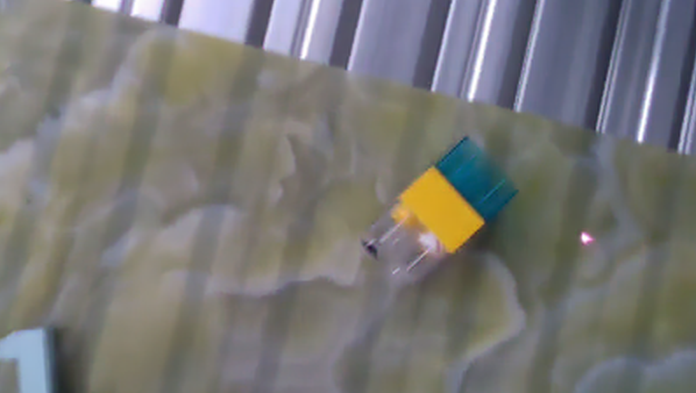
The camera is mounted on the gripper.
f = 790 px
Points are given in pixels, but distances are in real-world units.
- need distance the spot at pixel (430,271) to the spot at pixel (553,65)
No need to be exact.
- 11 centimeters.
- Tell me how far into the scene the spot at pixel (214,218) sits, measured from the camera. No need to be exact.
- 35 centimeters.
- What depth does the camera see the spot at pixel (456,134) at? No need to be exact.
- 37 centimeters.
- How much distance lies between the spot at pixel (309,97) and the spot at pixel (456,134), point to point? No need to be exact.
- 7 centimeters.
